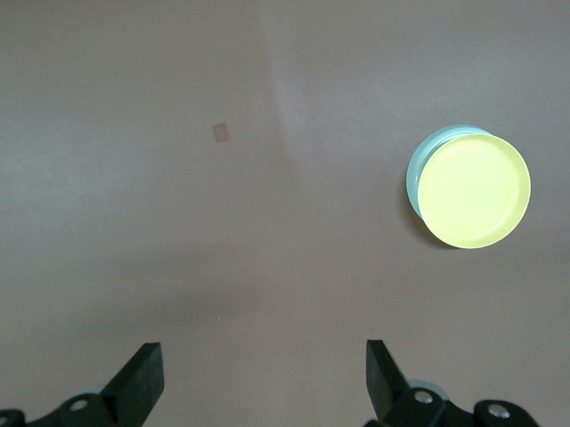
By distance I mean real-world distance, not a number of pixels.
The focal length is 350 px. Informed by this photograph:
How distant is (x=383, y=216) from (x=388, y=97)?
0.197 meters

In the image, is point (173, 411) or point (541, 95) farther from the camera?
point (173, 411)

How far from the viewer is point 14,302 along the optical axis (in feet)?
1.945

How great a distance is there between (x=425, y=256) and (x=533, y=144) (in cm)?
26.2

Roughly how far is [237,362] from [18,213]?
451 millimetres

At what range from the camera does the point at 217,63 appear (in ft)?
1.811

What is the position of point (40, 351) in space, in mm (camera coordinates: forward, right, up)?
(604, -436, -238)

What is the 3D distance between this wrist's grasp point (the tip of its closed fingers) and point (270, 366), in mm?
494

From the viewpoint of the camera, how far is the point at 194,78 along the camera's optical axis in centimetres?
55.4

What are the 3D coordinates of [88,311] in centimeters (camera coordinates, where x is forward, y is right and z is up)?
(59.7, -34.7, -16.5)

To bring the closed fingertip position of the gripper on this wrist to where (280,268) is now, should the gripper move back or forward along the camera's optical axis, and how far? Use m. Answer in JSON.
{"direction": "forward", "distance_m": 0.429}

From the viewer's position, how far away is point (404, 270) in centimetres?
59.9

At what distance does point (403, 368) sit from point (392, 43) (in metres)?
0.560

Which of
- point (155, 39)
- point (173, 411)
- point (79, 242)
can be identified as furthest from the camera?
point (173, 411)

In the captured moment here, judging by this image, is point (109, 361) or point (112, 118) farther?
point (109, 361)

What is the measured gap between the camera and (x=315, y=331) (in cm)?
60.8

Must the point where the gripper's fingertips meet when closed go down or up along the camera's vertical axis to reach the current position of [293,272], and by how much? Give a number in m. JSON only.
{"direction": "down", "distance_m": 0.033}

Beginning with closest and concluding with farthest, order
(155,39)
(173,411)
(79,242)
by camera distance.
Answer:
(155,39)
(79,242)
(173,411)

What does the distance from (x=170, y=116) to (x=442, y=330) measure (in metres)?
0.595

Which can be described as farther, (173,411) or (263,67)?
(173,411)

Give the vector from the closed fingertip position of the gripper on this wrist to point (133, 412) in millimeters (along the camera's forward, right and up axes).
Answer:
(-42, -45, -8)

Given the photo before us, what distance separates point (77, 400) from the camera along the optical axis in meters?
0.104

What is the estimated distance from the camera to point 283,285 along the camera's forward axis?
59.7cm

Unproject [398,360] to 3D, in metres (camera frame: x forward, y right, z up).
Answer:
(0.617, 0.199, -0.258)

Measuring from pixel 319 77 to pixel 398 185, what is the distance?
22.1 centimetres

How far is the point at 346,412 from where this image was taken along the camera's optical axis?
0.627m

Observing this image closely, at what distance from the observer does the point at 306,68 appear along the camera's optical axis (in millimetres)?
555
